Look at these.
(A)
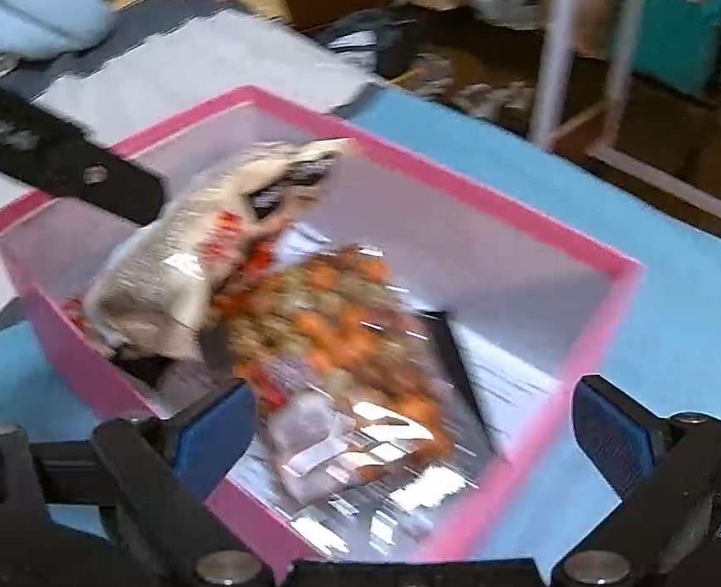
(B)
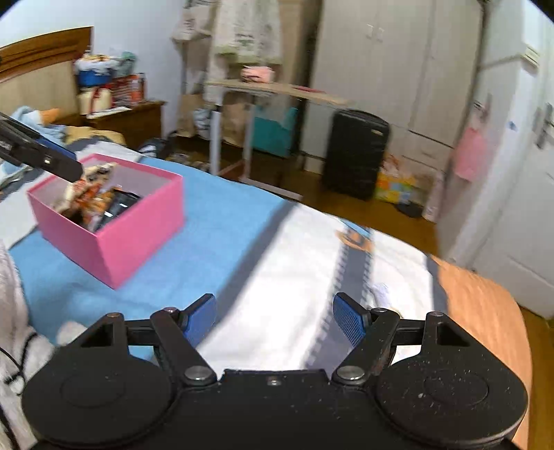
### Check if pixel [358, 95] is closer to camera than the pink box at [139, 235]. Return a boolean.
false

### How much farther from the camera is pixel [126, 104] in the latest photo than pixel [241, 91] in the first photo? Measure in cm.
66.2cm

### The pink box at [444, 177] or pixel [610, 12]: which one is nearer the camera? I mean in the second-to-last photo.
the pink box at [444, 177]

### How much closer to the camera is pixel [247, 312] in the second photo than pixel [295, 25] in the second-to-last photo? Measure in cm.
77.7cm

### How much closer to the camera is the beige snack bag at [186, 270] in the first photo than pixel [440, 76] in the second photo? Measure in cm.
84.2cm

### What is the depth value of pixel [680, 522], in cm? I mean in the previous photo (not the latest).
6.2cm

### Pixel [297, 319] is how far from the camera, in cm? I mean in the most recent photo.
34.8cm

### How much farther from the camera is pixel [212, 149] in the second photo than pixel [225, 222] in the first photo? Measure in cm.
78.9cm

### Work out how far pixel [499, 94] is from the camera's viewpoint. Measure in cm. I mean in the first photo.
143.1cm

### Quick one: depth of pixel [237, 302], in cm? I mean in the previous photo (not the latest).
32.4cm

